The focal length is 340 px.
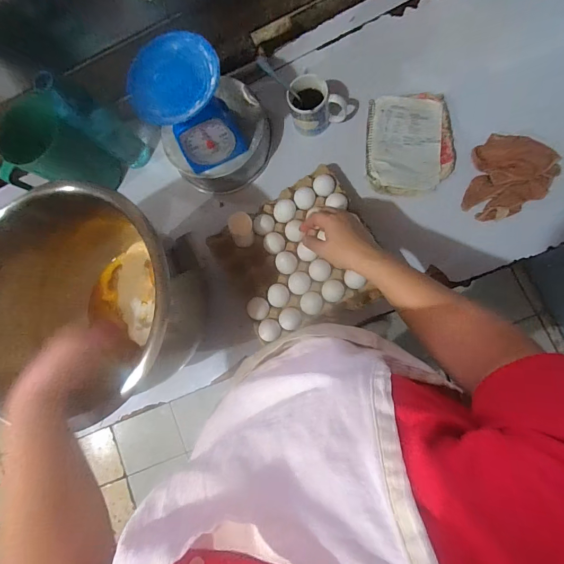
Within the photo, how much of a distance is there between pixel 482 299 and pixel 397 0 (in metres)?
1.124

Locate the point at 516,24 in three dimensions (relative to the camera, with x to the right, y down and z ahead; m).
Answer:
(0.495, -0.546, 0.711)

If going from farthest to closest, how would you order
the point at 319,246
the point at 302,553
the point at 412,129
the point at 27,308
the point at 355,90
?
the point at 355,90 > the point at 412,129 > the point at 27,308 > the point at 319,246 > the point at 302,553

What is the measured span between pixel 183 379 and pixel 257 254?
12.29 inches

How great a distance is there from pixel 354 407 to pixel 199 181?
2.165ft

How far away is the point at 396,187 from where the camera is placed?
686mm

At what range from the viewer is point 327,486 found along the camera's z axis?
0.200m

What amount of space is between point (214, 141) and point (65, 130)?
33.4cm

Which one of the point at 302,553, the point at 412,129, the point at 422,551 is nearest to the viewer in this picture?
the point at 422,551

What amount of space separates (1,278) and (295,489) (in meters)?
0.626

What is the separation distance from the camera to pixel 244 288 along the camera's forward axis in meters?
0.719

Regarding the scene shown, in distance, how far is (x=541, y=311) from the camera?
4.395ft

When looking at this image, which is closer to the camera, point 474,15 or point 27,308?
point 27,308

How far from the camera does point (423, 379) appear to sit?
368 mm

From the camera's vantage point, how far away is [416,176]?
687 millimetres

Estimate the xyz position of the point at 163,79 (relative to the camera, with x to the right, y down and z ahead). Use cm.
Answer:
(-20.1, -34.4, 57.1)

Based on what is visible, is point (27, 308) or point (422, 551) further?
point (27, 308)

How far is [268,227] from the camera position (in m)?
0.685

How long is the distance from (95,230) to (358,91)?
2.250 feet

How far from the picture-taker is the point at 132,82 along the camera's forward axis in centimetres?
56.6

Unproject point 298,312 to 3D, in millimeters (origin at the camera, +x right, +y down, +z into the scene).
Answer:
(32, 59, 654)

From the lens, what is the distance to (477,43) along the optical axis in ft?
2.424

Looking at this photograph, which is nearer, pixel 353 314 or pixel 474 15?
pixel 353 314
